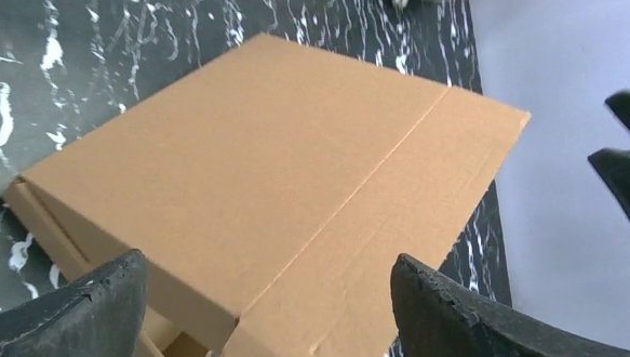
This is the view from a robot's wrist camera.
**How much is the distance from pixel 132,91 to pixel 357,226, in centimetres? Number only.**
26.4

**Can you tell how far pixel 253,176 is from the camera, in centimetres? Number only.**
27.3

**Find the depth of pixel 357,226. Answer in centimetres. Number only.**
24.3

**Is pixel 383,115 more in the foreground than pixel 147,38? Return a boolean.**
true

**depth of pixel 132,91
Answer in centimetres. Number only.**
40.4

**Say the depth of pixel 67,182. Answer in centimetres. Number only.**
27.5

